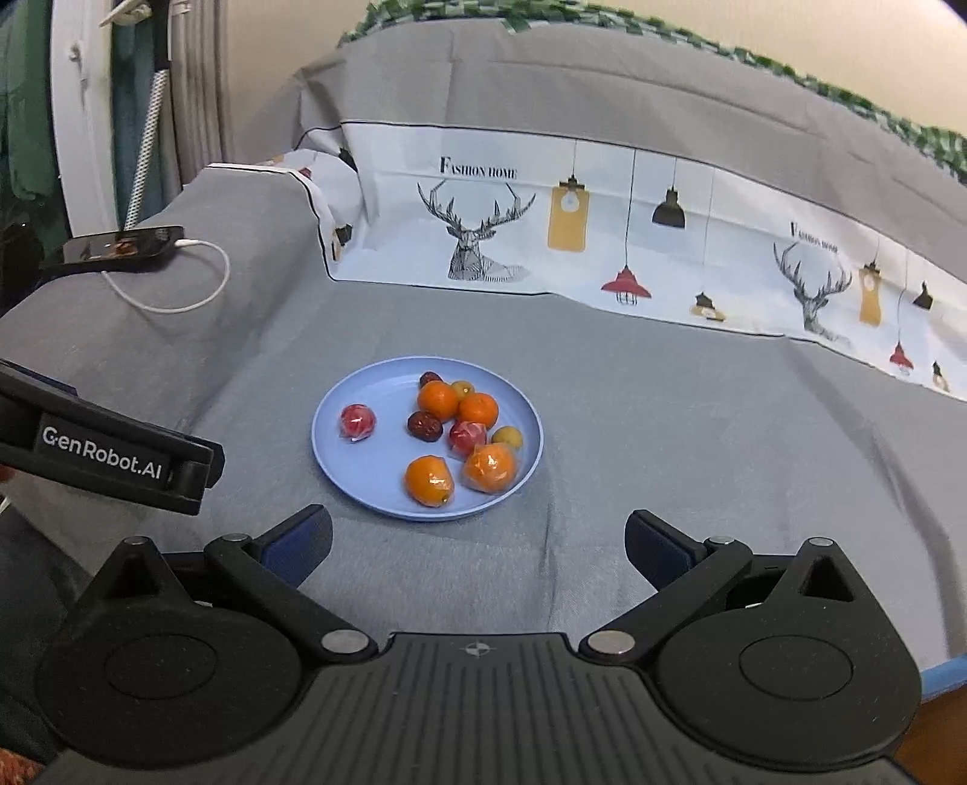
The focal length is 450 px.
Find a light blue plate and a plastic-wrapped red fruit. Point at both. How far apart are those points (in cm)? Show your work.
Light blue plate: at (367, 470), depth ≈ 36.8 cm
Plastic-wrapped red fruit: at (357, 421), depth ≈ 38.0 cm
Offset across the image ≈ 4.2 cm
Depth offset = 38.0 − 36.8 = 1.2 cm
Total distance = √(offset across the image² + depth offset²) = √(4.2² + 1.2²) = 4.4 cm
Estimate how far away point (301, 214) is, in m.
0.535
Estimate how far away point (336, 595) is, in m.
0.286
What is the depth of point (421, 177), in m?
0.671
